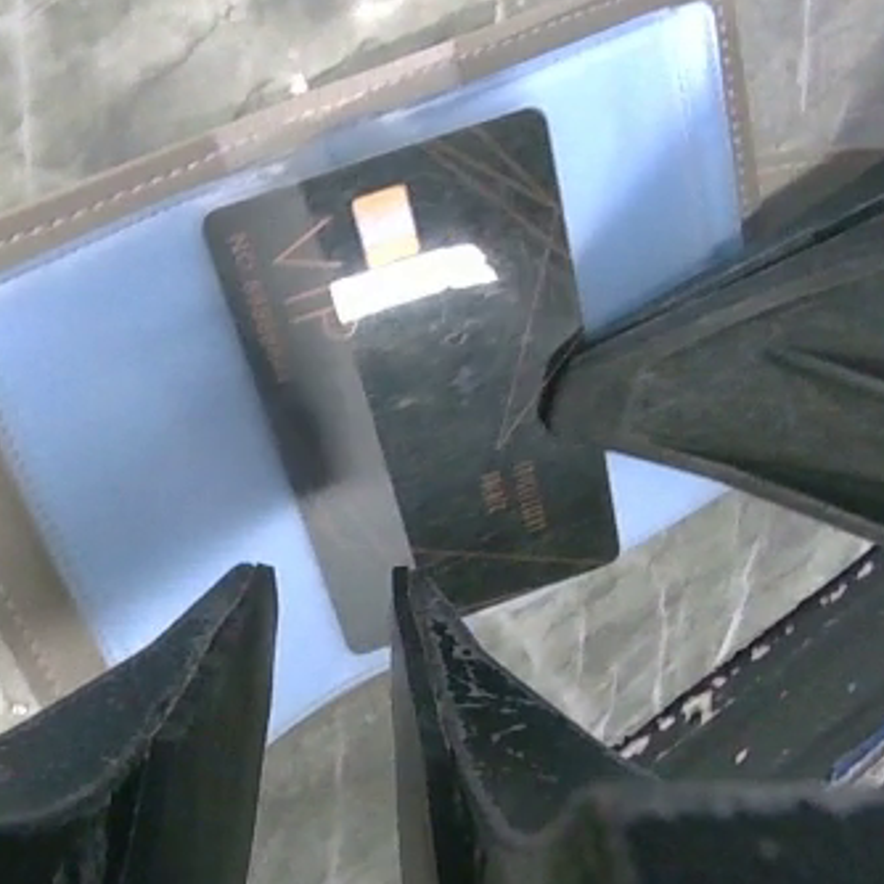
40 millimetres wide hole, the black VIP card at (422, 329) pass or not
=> No.
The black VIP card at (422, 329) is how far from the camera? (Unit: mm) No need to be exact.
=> 163
